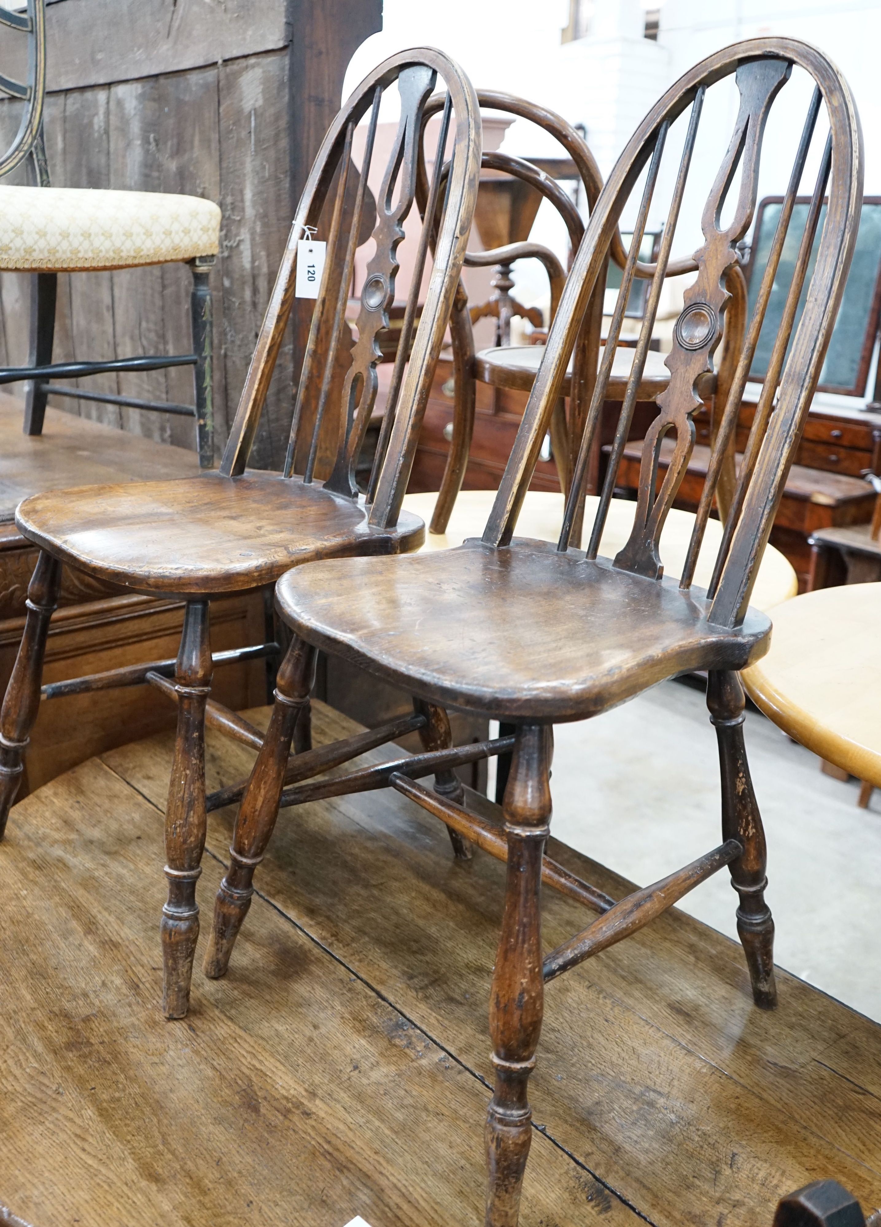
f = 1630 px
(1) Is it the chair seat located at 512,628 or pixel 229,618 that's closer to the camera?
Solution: the chair seat located at 512,628
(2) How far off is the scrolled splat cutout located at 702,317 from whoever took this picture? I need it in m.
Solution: 1.43 meters
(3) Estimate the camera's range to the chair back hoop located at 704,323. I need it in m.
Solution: 1.43 meters
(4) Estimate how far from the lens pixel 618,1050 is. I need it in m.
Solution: 1.46 meters
